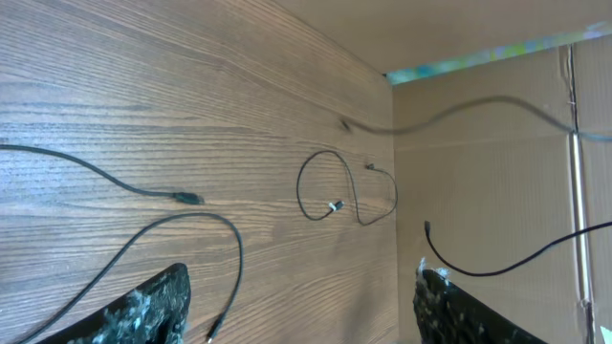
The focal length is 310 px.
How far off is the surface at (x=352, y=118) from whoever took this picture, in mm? 792 mm
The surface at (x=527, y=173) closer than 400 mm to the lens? no
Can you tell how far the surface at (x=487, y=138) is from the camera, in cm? 82.5 cm
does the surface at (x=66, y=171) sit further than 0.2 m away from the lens yes
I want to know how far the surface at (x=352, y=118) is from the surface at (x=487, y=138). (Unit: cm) 37.0 cm
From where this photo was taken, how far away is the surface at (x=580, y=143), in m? 0.702 m
